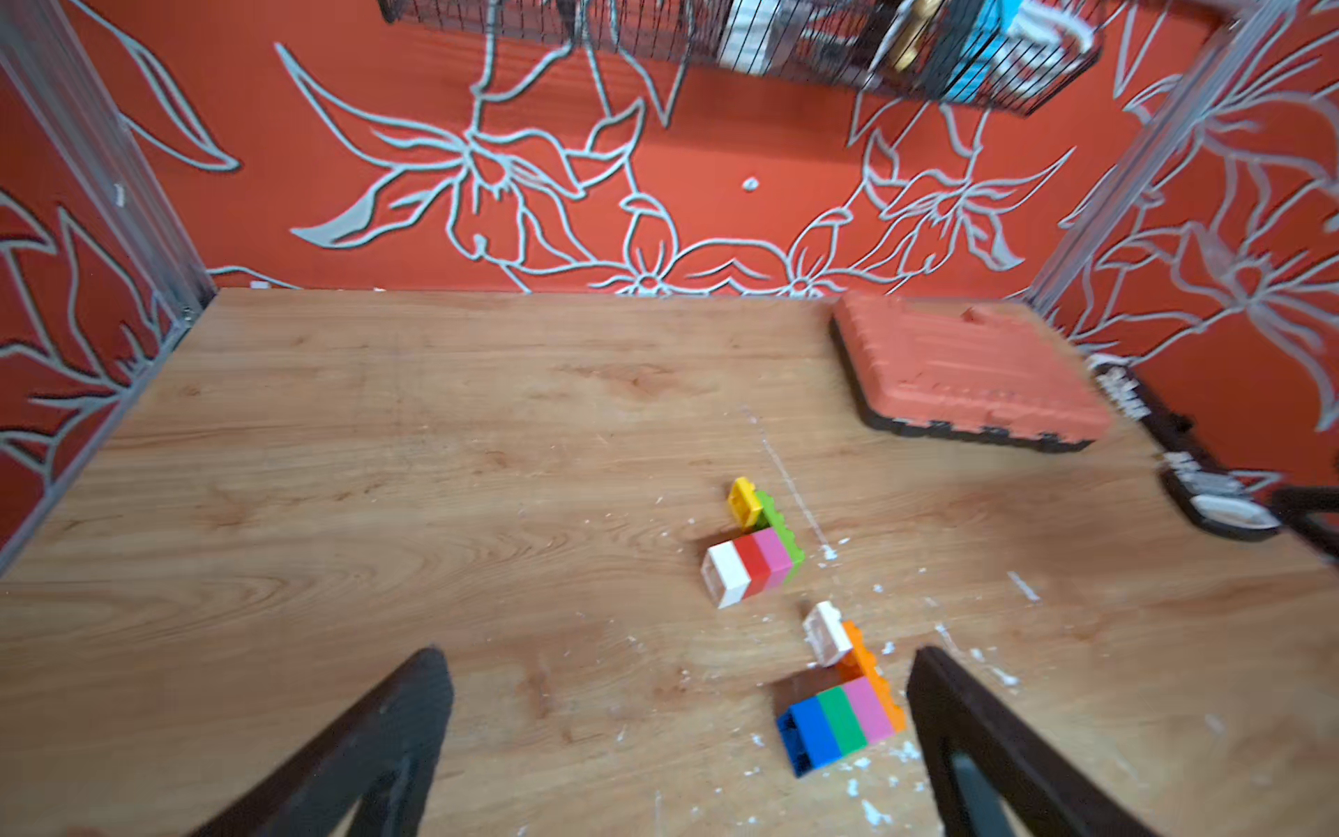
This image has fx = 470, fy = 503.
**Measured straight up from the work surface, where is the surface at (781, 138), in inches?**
~7 inches

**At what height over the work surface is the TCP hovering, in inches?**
~9 inches

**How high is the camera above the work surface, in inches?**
~13 inches

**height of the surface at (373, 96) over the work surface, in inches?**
~7 inches

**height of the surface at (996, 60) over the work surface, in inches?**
~12 inches

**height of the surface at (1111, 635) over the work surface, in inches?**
~0 inches

